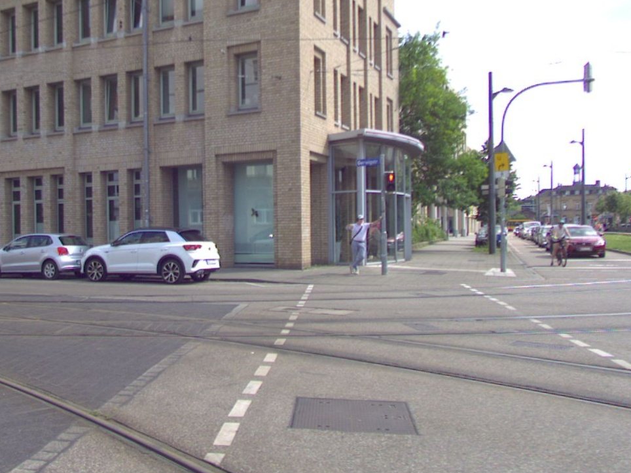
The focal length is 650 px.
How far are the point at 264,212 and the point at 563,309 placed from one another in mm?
12125

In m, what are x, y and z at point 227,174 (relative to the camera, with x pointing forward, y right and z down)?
(22.33, -3.03, -2.08)

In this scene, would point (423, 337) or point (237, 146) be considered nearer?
point (423, 337)

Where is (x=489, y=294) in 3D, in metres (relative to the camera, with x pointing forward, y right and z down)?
(14.97, 3.63, 1.20)

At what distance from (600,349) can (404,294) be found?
6.89 metres

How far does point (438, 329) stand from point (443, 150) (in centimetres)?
2643

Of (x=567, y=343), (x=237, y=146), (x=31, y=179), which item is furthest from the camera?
(x=31, y=179)

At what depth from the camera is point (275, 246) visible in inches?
889

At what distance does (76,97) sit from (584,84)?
685 inches

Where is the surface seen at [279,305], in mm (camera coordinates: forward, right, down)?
(12379, -699, 1269)

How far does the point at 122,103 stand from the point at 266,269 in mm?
8153

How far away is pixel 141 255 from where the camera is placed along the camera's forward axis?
57.6 feet

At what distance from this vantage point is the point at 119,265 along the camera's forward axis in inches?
701

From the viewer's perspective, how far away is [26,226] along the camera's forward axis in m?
24.9

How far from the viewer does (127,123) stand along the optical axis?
2331cm

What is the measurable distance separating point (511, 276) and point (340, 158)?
783cm

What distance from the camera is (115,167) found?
23.3m

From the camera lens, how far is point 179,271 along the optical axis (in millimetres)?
17262

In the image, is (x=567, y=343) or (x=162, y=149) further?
(x=162, y=149)

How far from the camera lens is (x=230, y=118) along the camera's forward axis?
2161 cm

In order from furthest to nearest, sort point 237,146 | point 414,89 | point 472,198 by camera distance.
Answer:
point 472,198, point 414,89, point 237,146

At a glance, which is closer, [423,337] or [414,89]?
[423,337]

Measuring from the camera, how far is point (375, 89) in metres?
30.4
